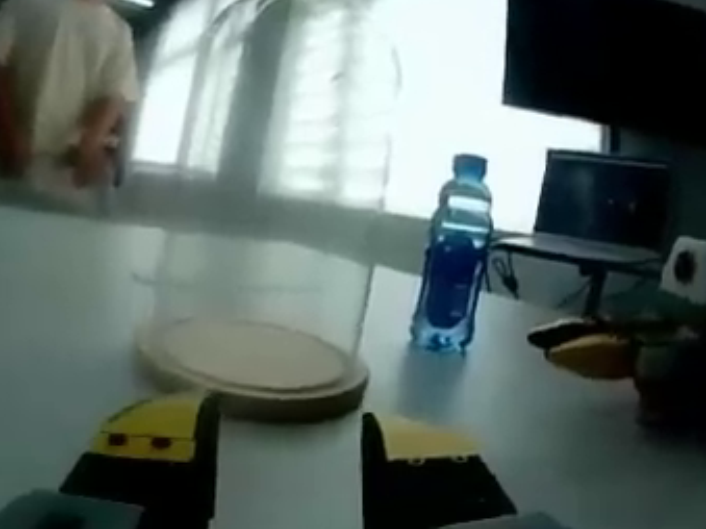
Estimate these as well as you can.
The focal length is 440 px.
I'd like the distance from the camera to pixel <246, 523>. [cm]
15.9 cm or so.
Which of pixel <105, 40> or pixel <582, 365> is the shorter distance from the camera?
Pixel <582, 365>, by the look of it.
Give me the depth of pixel <473, 103>. [cm]
That's 153.3 cm.
the depth at pixel <588, 223> (cm)?
Looks like 100.6 cm.
